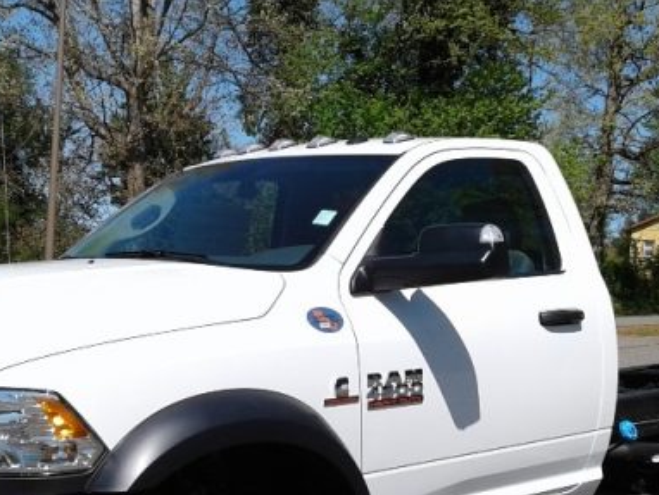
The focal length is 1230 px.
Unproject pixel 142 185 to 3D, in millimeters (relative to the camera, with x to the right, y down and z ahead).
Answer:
(-5285, -1748, 34866)

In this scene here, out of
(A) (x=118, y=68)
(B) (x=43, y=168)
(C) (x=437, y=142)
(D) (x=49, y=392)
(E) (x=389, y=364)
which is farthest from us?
(B) (x=43, y=168)

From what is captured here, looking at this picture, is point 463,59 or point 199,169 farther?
point 463,59

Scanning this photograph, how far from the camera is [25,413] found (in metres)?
3.40

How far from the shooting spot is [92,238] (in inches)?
209

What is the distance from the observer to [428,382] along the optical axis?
4.40m

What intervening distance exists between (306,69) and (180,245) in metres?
31.1

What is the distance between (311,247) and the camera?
4.41 metres

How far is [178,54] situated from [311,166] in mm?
30828

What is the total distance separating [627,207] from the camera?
49.8 m

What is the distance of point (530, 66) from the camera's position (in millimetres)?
40036

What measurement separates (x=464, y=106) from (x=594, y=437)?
32.7 metres

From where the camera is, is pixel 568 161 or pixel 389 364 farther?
pixel 568 161

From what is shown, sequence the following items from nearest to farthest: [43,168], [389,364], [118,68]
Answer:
[389,364] < [118,68] < [43,168]

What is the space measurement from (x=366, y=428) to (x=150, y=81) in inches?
1249

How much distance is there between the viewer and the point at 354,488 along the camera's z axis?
13.3 ft

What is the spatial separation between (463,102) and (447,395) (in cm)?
3372

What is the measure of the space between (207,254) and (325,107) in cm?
3060

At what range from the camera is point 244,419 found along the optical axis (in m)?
3.70

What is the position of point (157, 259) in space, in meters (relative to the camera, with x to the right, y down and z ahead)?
(-0.65, 0.05, 4.64)

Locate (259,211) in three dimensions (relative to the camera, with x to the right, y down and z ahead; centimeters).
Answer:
(-27, -14, 485)

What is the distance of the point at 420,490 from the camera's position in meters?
4.38

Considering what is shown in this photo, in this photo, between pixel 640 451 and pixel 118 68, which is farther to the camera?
pixel 118 68
